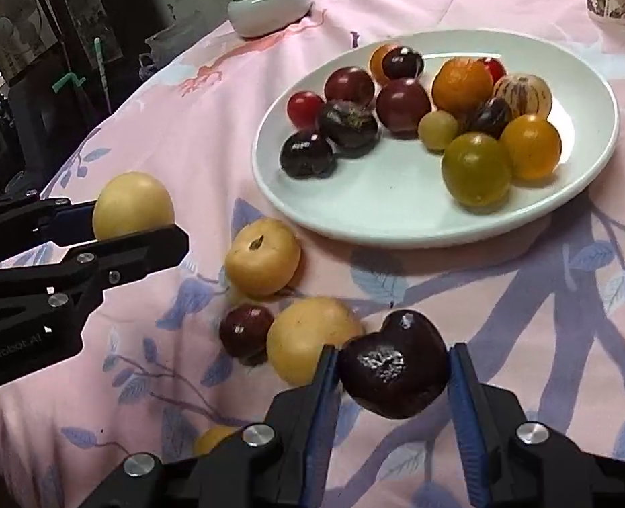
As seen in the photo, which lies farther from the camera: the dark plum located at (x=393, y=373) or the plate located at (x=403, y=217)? The plate
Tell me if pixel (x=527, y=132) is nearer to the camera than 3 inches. No
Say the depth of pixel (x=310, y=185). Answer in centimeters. 27.7 centimeters
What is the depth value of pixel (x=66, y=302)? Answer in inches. 4.3 inches
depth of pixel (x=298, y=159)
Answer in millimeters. 272 millimeters
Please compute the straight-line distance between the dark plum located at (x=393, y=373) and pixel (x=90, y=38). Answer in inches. 78.8 inches
